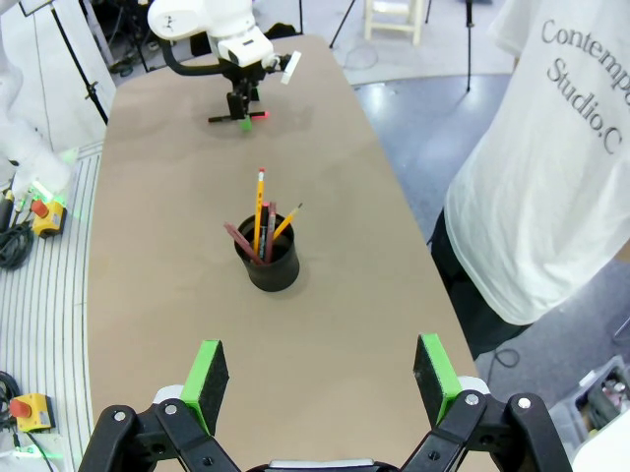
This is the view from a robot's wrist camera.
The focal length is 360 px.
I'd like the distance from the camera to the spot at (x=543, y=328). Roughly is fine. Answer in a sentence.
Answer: The picture puts the spot at (x=543, y=328) at a depth of 1356 mm.
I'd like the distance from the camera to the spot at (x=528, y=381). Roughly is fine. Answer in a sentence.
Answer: The picture puts the spot at (x=528, y=381) at a depth of 1255 mm.
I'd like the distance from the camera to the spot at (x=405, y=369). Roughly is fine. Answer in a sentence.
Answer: The picture puts the spot at (x=405, y=369) at a depth of 481 mm.
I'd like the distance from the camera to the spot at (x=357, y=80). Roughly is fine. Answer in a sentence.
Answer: The picture puts the spot at (x=357, y=80) at a depth of 2236 mm.
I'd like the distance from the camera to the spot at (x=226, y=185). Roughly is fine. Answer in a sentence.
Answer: The picture puts the spot at (x=226, y=185) at a depth of 649 mm.
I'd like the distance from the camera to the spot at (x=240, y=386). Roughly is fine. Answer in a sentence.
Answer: The picture puts the spot at (x=240, y=386) at a depth of 479 mm.
